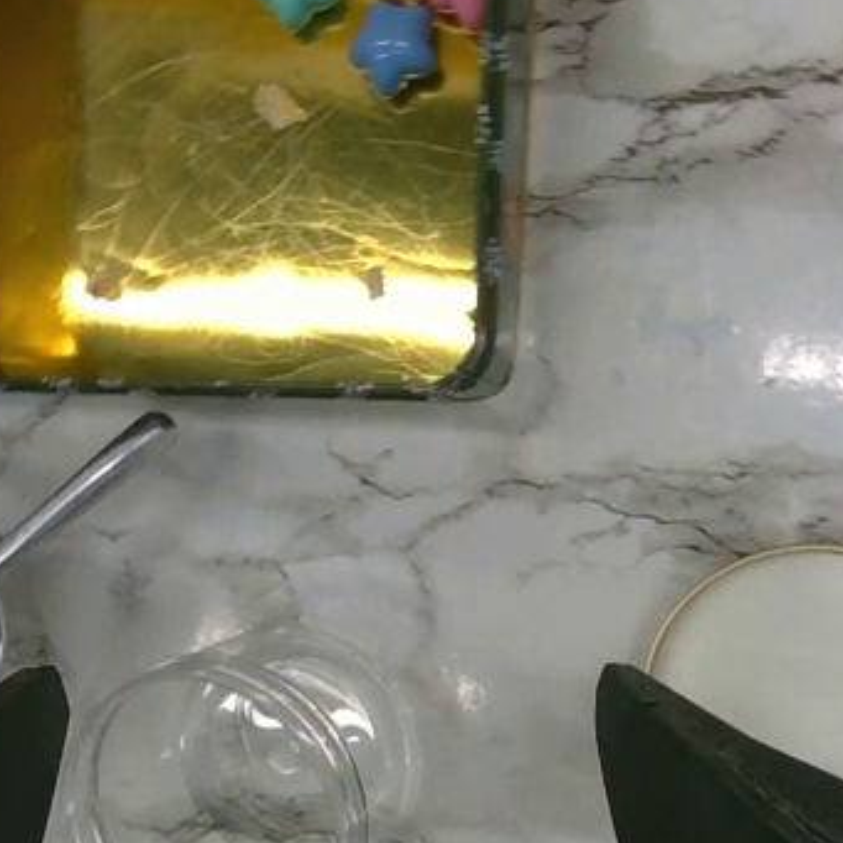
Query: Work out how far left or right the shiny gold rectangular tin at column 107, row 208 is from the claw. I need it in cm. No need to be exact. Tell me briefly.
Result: Estimate: 7 centimetres left.
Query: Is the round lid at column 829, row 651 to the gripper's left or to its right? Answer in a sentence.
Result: The answer is right.
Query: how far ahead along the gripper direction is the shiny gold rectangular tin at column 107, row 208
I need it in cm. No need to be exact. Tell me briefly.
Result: The shiny gold rectangular tin at column 107, row 208: 19 centimetres.
